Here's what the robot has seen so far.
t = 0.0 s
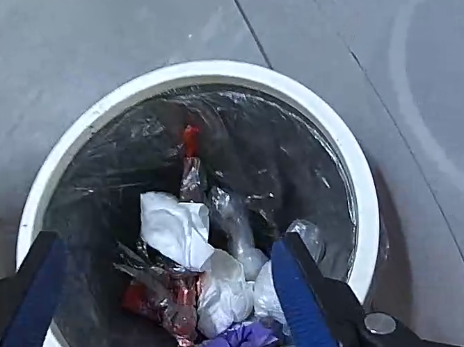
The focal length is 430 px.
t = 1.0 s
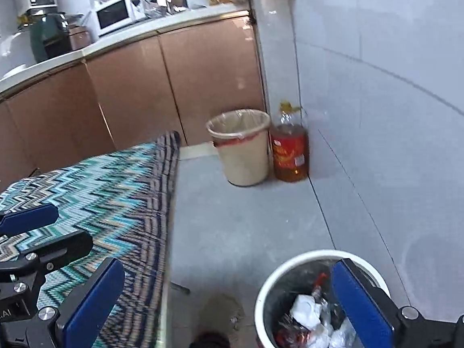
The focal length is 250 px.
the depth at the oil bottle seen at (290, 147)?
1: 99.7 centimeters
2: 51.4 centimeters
1
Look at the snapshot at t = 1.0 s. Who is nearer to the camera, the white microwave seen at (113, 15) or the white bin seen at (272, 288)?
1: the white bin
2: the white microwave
1
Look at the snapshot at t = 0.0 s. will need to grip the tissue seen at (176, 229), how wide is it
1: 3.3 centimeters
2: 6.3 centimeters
2
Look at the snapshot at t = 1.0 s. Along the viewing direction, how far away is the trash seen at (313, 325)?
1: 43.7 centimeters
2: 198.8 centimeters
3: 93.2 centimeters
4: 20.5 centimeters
1
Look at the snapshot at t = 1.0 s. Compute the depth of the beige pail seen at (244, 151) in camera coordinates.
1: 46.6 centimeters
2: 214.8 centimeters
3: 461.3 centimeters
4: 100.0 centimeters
4
